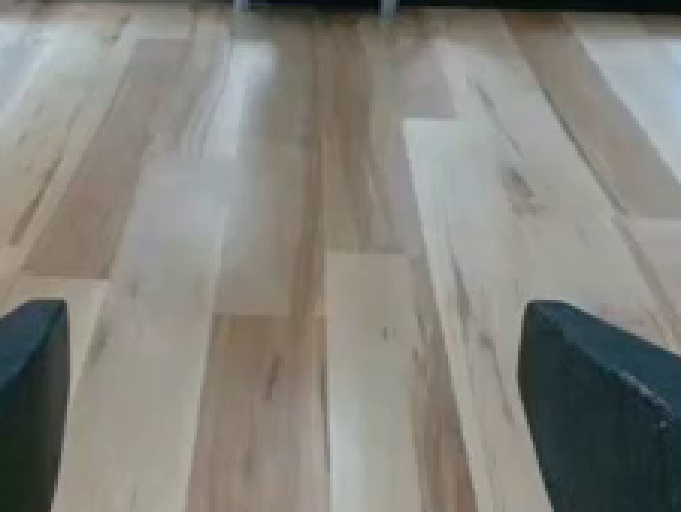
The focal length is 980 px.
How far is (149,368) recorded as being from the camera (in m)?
0.354

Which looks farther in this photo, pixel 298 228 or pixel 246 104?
pixel 246 104

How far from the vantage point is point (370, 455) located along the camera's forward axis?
0.327m

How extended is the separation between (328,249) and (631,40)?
0.358 metres

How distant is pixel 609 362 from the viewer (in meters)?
0.092

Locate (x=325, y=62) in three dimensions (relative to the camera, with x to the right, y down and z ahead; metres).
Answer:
(-0.011, -0.124, 0.625)

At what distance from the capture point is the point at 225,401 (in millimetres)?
342

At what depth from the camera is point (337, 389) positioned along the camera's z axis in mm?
354

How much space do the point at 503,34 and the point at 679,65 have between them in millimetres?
113

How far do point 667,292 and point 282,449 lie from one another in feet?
0.610

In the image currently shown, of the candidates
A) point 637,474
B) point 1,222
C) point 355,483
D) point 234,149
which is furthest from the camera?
point 234,149

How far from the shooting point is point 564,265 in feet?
1.427

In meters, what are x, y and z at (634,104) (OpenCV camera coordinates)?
(0.170, -0.090, 0.592)

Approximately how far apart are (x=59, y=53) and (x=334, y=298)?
31.3cm

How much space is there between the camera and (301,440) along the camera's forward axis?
329mm

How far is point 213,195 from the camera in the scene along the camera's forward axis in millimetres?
466

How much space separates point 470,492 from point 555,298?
0.121m

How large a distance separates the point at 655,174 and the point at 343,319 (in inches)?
8.33

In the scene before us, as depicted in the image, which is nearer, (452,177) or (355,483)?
(355,483)

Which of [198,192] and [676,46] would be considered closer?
[198,192]

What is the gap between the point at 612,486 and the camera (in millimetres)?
91

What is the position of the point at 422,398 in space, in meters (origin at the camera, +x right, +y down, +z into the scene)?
(0.027, 0.049, 0.353)

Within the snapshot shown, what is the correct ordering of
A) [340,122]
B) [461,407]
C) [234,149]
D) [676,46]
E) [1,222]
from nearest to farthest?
[461,407], [1,222], [234,149], [340,122], [676,46]
